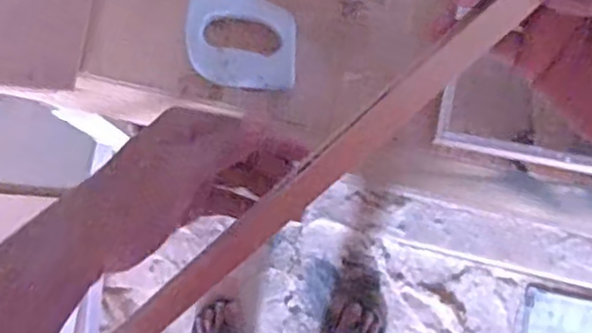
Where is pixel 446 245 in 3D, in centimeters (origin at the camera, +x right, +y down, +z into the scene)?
(30.0, 15.4, 137.9)

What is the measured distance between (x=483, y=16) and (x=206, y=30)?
0.343m

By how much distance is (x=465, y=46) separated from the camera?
362 millimetres

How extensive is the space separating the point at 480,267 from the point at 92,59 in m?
0.940

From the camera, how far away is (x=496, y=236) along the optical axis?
53.50 inches

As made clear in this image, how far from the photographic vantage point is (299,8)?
0.645m

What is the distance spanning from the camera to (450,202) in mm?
1369

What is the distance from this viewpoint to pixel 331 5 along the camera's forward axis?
0.647 meters

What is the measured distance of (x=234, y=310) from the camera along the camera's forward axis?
1.354m

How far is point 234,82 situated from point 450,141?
20.7cm

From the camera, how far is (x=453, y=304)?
4.491 ft

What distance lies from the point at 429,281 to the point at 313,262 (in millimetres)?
233

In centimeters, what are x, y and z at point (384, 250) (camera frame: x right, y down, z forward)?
(17.9, 16.4, 138.8)

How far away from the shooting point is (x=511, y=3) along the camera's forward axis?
351 mm

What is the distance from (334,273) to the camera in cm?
138.4

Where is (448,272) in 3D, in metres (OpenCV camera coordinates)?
(0.304, 0.205, 1.379)
